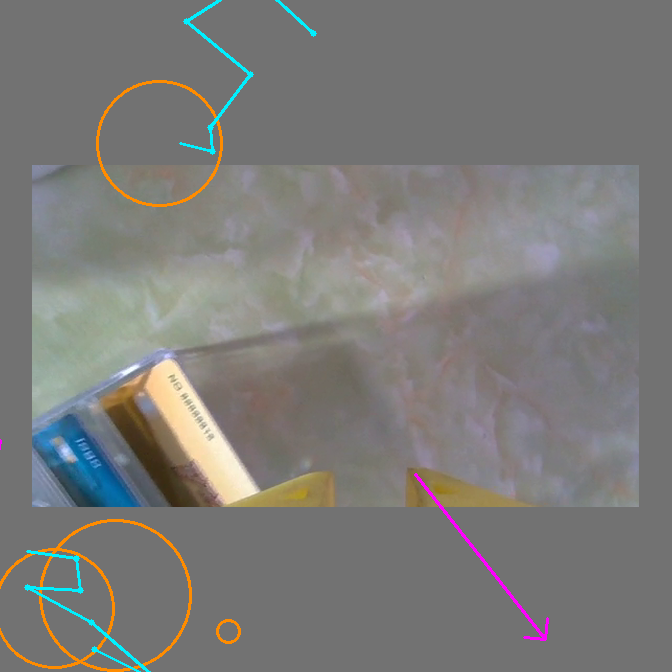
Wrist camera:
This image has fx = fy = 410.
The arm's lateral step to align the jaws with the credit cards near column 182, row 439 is 6.3 centimeters to the left.
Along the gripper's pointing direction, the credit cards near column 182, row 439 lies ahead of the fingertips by 4.0 centimeters.
